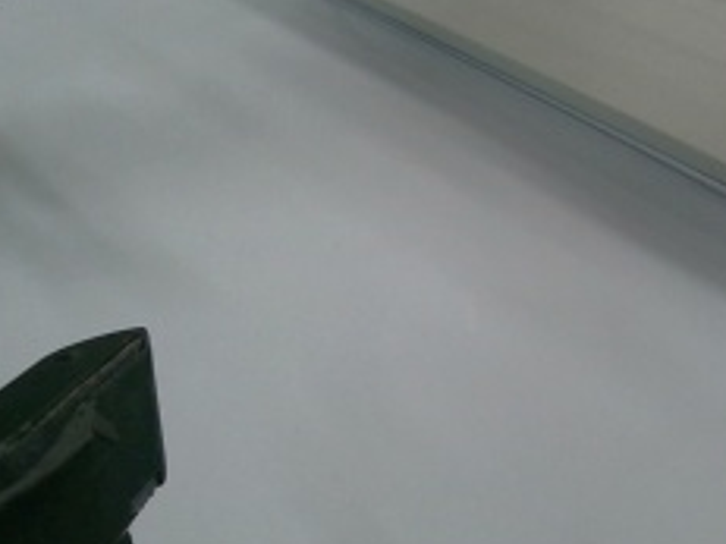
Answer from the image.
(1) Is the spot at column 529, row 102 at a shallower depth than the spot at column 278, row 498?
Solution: no
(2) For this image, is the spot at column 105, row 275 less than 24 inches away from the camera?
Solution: yes
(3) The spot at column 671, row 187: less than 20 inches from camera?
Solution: yes
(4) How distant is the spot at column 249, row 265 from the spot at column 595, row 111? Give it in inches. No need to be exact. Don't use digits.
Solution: seven inches
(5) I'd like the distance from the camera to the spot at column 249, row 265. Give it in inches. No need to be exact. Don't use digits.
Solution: eleven inches
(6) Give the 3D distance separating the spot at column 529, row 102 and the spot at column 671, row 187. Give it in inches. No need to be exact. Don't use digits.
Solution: three inches
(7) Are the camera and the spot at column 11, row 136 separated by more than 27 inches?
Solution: no
